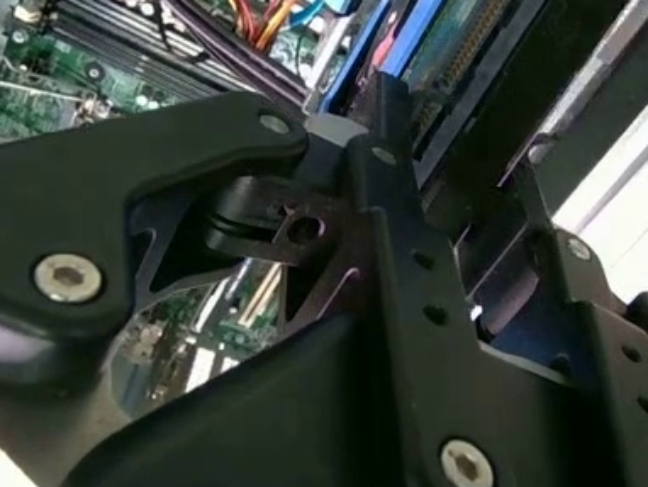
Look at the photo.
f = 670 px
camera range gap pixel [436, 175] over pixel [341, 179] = 0.024 metres.
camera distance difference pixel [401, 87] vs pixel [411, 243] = 0.044 metres.
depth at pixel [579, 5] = 0.115 metres.
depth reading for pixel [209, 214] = 0.105 metres.
